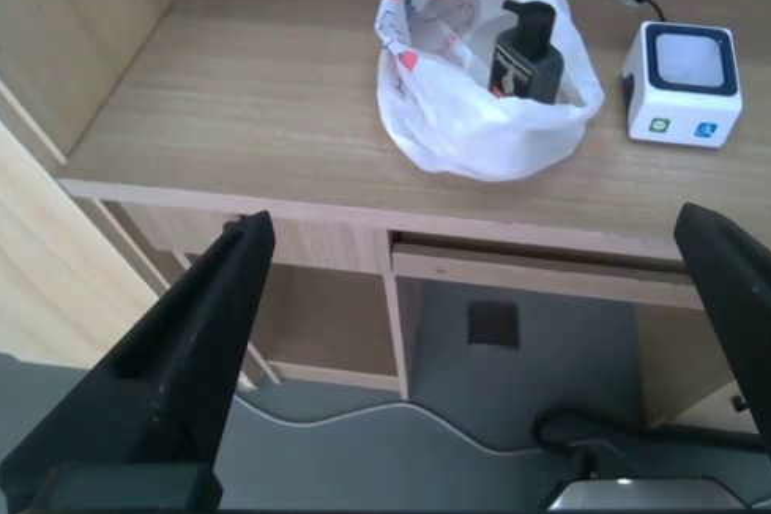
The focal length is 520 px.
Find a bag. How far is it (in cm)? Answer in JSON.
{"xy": [475, 134], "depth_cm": 43.1}
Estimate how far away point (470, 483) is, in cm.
101.2
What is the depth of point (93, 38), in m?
0.523
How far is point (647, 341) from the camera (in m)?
1.108
